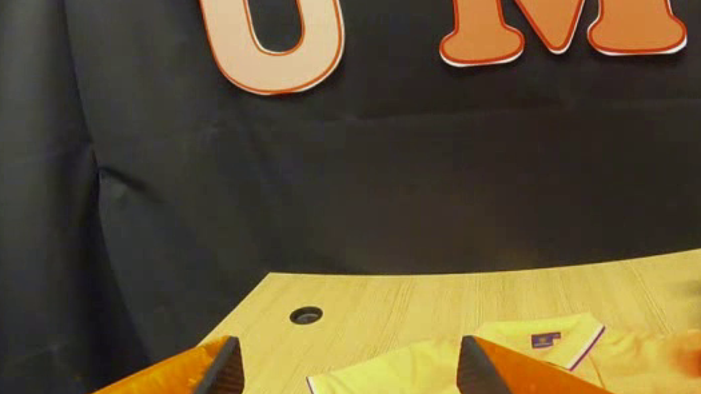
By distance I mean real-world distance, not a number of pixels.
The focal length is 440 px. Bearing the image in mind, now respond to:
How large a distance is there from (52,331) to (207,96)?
1.929 ft

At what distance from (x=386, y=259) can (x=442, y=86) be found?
343 mm

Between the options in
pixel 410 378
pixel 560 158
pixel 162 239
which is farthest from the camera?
pixel 162 239

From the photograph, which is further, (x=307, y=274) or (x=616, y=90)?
(x=307, y=274)

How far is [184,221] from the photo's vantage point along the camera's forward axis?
77.3 cm

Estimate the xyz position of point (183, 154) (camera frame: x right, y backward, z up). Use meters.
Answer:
(-0.300, -0.723, 0.083)

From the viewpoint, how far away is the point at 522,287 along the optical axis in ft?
2.092

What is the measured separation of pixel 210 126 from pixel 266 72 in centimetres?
15.3

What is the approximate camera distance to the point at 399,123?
2.013ft

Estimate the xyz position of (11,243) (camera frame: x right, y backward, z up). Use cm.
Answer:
(-59.5, -57.5, -11.1)

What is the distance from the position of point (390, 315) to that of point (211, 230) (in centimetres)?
37.7

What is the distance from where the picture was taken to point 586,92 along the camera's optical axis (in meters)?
0.519

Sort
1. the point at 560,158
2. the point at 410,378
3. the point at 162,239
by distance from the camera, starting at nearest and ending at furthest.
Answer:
the point at 410,378 < the point at 560,158 < the point at 162,239

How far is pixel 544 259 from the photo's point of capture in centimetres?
65.7

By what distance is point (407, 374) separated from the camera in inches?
18.70

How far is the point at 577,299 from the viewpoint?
567 millimetres

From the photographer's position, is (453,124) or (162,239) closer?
(453,124)

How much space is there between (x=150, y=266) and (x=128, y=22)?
1.796 ft

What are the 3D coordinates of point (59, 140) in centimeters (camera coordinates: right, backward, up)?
(-55.6, -67.3, 10.8)

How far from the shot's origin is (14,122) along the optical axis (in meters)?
0.580

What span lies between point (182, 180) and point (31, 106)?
344mm

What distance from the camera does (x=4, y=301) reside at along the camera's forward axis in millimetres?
551

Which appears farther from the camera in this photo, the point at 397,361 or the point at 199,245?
the point at 199,245
